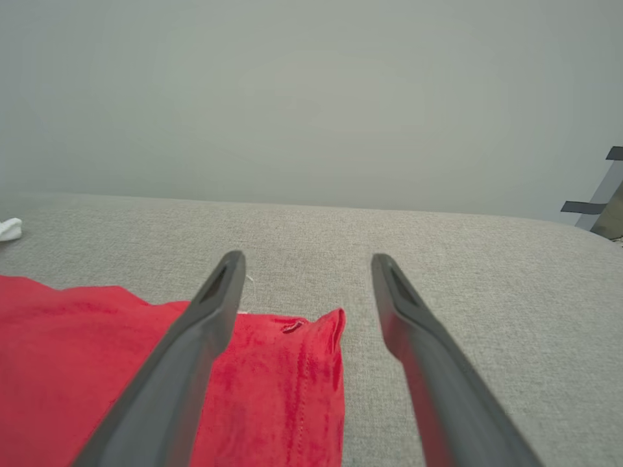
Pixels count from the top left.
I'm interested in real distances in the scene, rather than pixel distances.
(1) What's the straight distance from the point at (71,143) over to the point at (588,435)? Reply in plain English.
Solution: About 73.8cm, straight-line.
(2) What's the straight distance from the point at (450,302) over to the point at (445,370)? Reply in plain English.
Solution: About 17.9cm, straight-line.
(3) What's the straight distance from the point at (39,356) over to the point at (394,206)? Reply in plain English.
Solution: About 49.1cm, straight-line.
(4) Do you think the point at (389,159) or the point at (450,302) is closer to the camera? Reply in plain English.
Solution: Pretty sure it's the point at (450,302).
(5) What's farther from the viewpoint: the point at (39,356) or the point at (71,143)? Reply in plain English.
Solution: I think the point at (71,143).
(6) Guess how far the point at (394,206) is from the lens. Reply in plain English.
Solution: Looks like 54.5cm.
